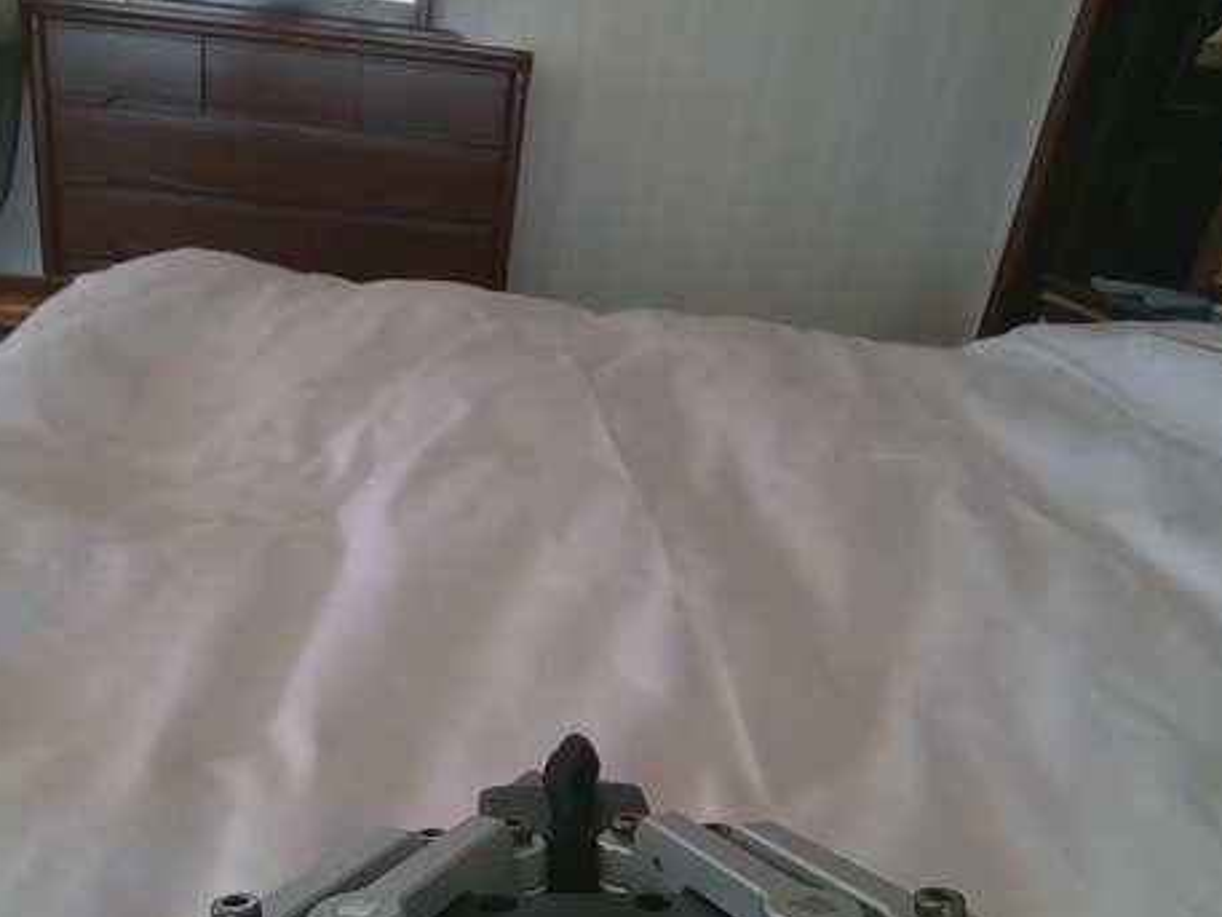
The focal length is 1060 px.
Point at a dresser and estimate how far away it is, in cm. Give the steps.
Pixel: (282, 161)
Opposite edges: (32, 135), (518, 150)
Size in pixels = √((518 − 32)² + (150 − 135)²) = 486 px
Real size ≈ 114.5 cm
Depth = focal length × real size ÷ size in pixels = 1060 × 114.5 ÷ 486 = 249.7 cm
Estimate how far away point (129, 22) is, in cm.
236.6
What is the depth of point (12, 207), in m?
2.878
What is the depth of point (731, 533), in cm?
65.6
